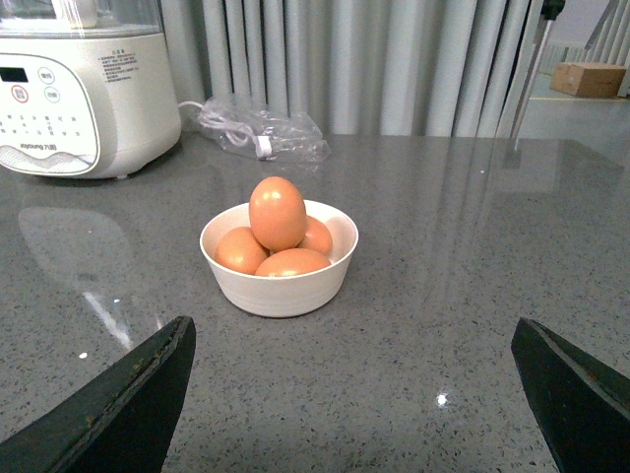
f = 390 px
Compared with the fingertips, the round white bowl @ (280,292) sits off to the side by 0.032 metres left.
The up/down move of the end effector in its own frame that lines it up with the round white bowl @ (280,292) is 0.089 metres down.
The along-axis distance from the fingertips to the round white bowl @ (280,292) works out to 0.132 metres.
